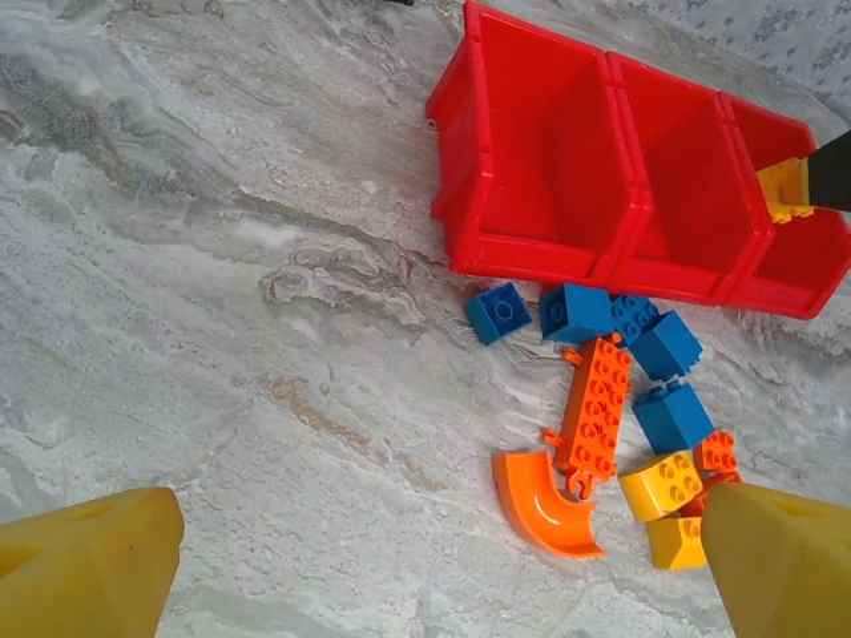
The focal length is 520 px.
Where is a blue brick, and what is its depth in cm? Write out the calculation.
Location: (497, 313)
Edges: (473, 325), (522, 299)
Size in pixels = √((522 − 473)² + (325 − 299)²) = 55 px
Physical size ≈ 3.7 cm
Depth = focal length × physical size / size in pixels = 520 × 3.7 / 55 = 35.0 cm
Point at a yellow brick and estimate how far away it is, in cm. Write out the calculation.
Location: (657, 488)
Edges: (650, 461), (675, 511)
Size in pixels = √((675 − 650)² + (511 − 461)²) = 56 px
Physical size ≈ 3.5 cm
Depth = focal length × physical size / size in pixels = 520 × 3.5 / 56 = 32.5 cm
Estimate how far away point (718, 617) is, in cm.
35.1
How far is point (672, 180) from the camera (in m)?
0.462
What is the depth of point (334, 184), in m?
0.352
